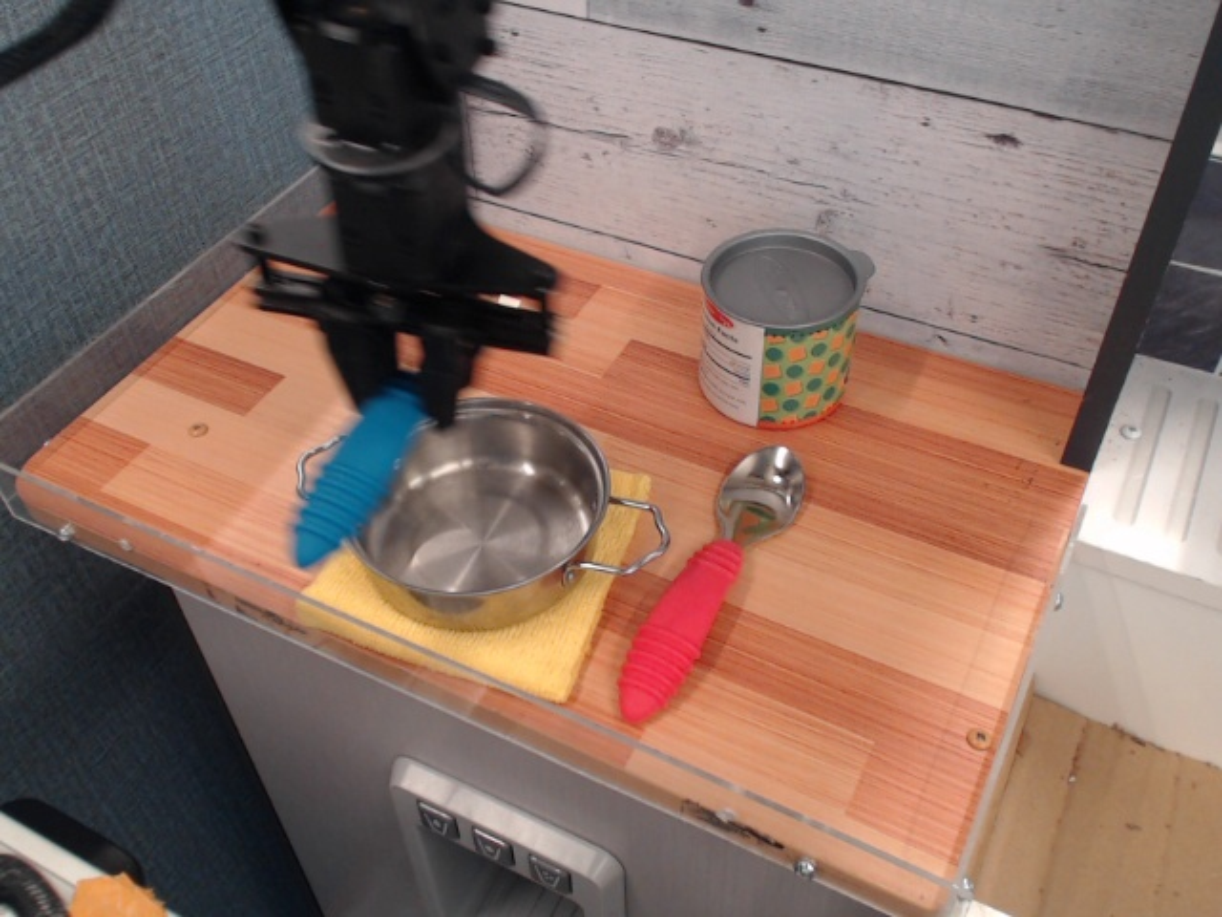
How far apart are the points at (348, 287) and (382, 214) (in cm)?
4.0
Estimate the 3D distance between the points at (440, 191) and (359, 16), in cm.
6.0
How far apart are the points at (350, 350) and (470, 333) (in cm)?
4.0
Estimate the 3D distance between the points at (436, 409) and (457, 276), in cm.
5.5
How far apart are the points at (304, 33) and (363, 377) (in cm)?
11.9
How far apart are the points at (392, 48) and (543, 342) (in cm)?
10.6
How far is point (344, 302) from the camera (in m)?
0.36
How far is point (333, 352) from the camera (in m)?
0.38
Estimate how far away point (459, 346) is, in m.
0.36
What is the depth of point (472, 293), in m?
0.36
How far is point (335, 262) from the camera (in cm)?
35.4
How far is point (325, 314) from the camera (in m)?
0.36
